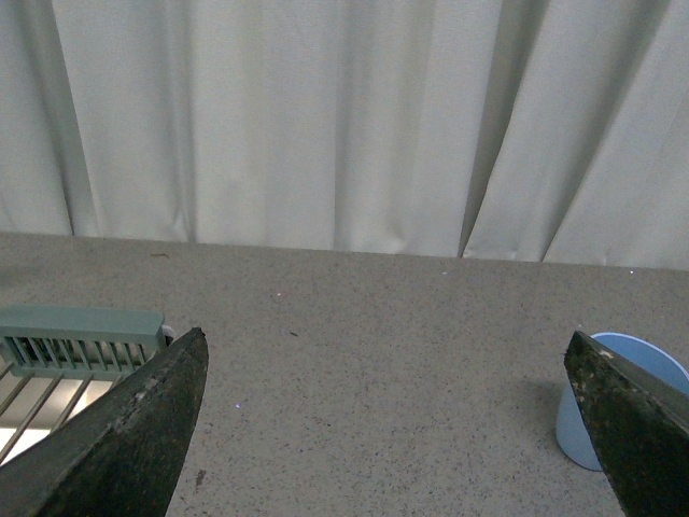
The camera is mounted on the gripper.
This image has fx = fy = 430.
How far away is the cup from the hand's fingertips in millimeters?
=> 354 millimeters
